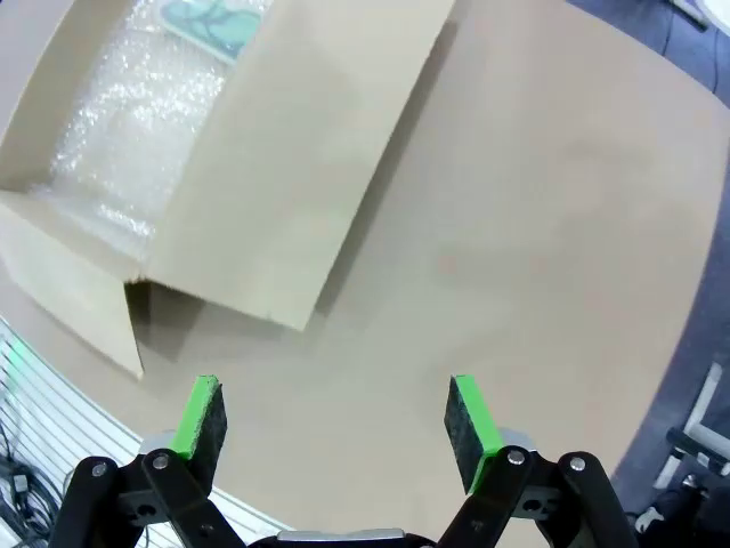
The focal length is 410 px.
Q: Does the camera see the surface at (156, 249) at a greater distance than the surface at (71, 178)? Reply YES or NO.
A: NO
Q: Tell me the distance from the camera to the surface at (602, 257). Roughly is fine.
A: 32 cm
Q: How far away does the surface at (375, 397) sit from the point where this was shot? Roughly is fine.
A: 34 cm
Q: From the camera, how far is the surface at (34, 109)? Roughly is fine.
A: 30 cm
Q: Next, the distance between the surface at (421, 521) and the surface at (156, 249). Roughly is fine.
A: 33 cm
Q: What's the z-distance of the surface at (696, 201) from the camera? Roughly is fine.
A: 31 cm
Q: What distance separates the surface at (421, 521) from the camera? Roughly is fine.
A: 34 cm
